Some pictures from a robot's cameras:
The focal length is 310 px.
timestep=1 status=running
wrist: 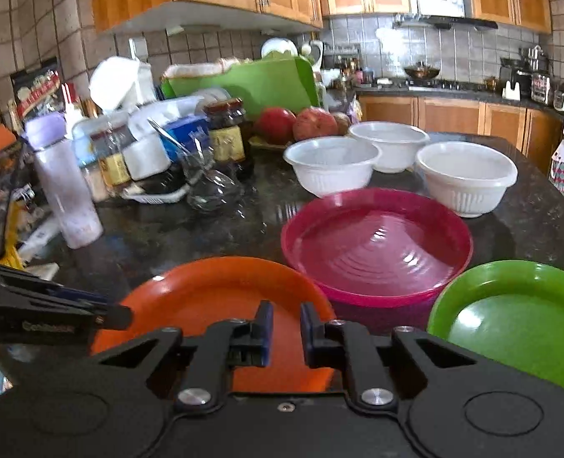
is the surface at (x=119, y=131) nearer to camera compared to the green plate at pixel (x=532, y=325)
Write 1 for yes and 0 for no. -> 0
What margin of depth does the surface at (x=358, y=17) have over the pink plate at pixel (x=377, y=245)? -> 79.5 inches
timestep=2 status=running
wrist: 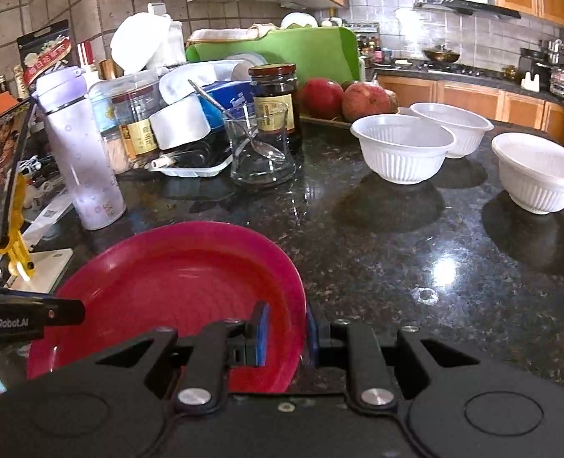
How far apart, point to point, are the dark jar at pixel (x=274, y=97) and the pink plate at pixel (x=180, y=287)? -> 11.6 inches
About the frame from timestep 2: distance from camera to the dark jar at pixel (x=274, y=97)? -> 15.3 inches
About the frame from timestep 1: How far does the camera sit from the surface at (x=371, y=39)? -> 97.9 inches
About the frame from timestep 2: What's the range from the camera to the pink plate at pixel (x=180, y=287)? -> 7.5 inches
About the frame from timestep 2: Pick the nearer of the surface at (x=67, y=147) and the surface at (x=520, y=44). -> the surface at (x=67, y=147)
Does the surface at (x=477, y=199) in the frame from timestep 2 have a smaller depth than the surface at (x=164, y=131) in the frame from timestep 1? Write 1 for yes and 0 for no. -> 1
